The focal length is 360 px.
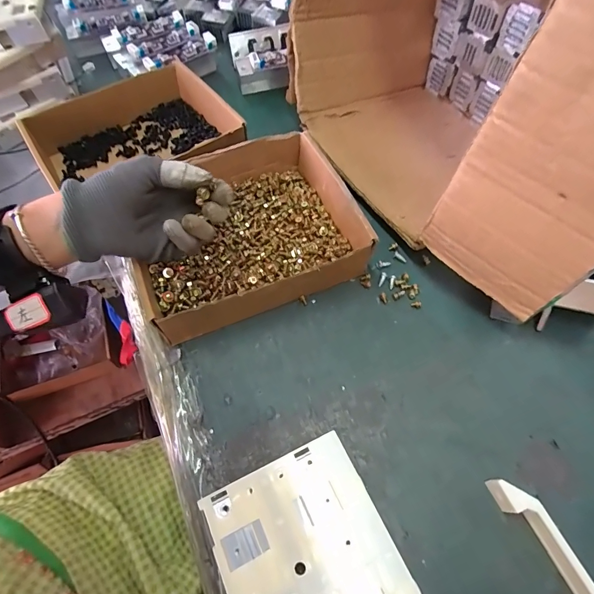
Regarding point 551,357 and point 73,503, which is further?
point 73,503

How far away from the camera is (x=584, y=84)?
209 millimetres

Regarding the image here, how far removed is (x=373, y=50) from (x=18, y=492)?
66.4cm

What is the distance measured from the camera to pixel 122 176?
281mm

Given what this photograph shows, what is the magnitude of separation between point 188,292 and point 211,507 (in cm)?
17.9

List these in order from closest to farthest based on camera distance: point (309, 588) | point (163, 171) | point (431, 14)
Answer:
point (309, 588) → point (163, 171) → point (431, 14)

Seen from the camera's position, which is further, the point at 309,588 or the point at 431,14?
the point at 431,14

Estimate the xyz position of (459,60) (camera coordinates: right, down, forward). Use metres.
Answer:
(0.204, -0.298, 0.471)

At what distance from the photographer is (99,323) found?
74.9cm

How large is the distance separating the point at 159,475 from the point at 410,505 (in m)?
0.288

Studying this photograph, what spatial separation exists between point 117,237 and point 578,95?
0.324 meters

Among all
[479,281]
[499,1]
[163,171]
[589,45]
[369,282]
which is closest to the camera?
[589,45]

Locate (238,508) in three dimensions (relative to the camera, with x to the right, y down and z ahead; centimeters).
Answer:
(-4.2, 14.9, 24.9)

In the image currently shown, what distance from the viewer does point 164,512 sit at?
392 mm

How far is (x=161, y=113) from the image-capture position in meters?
0.493

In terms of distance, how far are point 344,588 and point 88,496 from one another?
279 millimetres

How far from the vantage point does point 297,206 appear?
412mm

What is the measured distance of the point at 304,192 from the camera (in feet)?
1.382

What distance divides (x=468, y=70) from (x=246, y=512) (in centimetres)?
54.6

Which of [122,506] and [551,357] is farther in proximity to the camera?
[122,506]

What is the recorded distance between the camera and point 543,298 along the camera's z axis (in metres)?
0.296

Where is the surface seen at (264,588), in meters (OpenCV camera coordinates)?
(-0.021, 0.189, 0.229)

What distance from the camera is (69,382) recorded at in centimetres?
72.0
